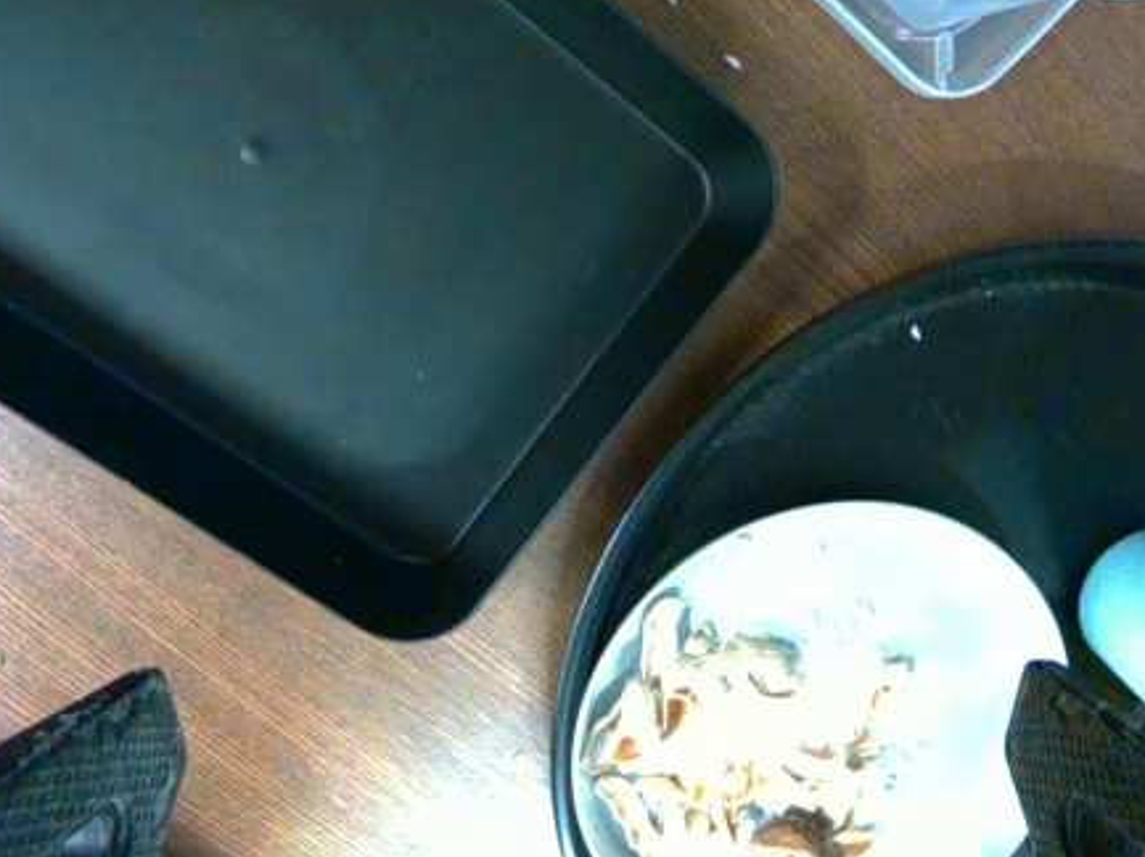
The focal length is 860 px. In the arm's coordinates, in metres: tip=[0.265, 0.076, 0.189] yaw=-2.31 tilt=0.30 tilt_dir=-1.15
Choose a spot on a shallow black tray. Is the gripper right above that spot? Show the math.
Shallow black tray: at (326, 207)
Where the gripper would land: (529, 400)
Gap right in the picture ≈ -0.064 m
Gap up in the picture ≈ 0.062 m
Picture right, in the arm's axes = (cos(yaw), sin(yaw)) = (cos(-2.31), sin(-2.31)) = (-0.674, -0.739)
Picture up, in the arm's axes = (-sin(yaw), cos(yaw)) = (0.739, -0.674)
Move = gap right · picture right + gap up · picture up = -0.064 · (-0.674, -0.739) + 0.062 · (0.739, -0.674) = (0.089, 0.006) m
New position = tip + move = (0.265, 0.076) + (0.089, 0.006) = (0.354, 0.082) m
Distance to move = √(0.089² + 0.006²) = 0.089 m
Lined up (within 0.02 m)? 0.089 ≥ 0.02, so no
